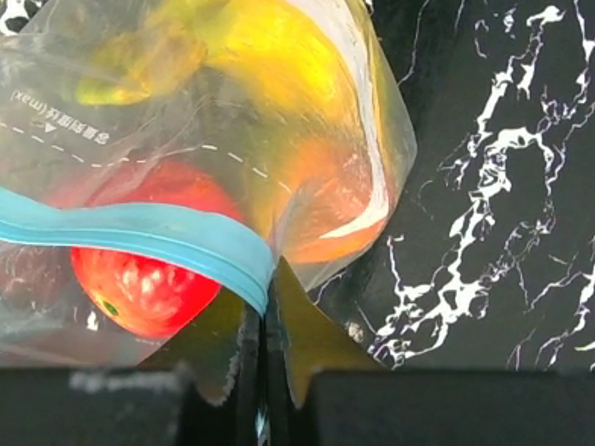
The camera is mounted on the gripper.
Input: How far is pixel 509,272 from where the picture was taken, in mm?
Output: Its depth is about 425 mm.
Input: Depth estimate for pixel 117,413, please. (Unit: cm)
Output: Roughly 3.3 cm.
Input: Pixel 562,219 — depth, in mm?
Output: Approximately 415 mm.
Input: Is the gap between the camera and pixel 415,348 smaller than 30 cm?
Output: no
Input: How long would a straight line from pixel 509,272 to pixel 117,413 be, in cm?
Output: ~42.3 cm
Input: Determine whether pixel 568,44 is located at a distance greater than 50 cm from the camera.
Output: no
